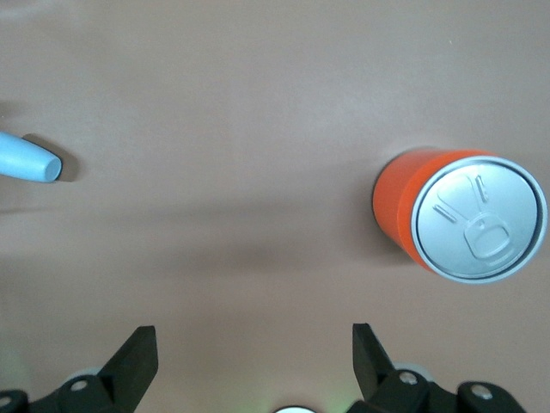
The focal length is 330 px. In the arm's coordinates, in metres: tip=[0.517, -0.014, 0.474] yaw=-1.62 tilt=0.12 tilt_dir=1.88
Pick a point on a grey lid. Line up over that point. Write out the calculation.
Grey lid: at (479, 212)
Spot straight below the gripper: (296, 200)
Error right in the image ≈ 0.240 m
Error up in the image ≈ 0.011 m, after correcting for the viewing angle (in raw pixels, the point is below the landing spot)
Image right, in the arm's axes = (cos(yaw), sin(yaw)) = (cos(-1.62), sin(-1.62)) = (-0.049, -0.999)
Image up, in the arm's axes = (-sin(yaw), cos(yaw)) = (0.999, -0.049)
Move = error right × image right + error up × image up = 0.240 × (-0.049, -0.999) + 0.011 × (0.999, -0.049) = (-0.001, -0.240) m
New position = tip + move = (0.517, -0.014) + (-0.001, -0.240) = (0.516, -0.254) m
Length of the move = √((-0.001)² + (-0.240)²) = 0.240 m
Lined up before the move (within 0.02 m)? 0.240 ≥ 0.02, so no
